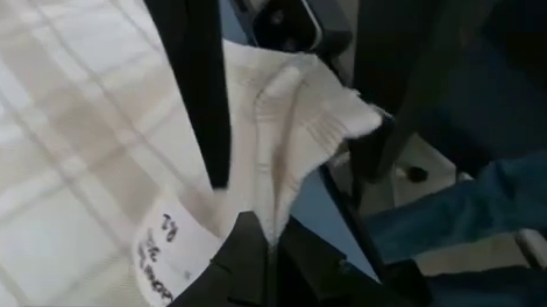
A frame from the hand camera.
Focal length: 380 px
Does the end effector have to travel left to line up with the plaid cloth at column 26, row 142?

yep

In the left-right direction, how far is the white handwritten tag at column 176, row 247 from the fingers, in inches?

1.2 inches left

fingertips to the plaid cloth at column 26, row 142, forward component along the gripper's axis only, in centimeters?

6.0 centimeters

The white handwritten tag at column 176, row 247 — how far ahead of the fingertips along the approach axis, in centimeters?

3.3 centimeters

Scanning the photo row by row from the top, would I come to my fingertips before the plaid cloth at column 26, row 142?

nope

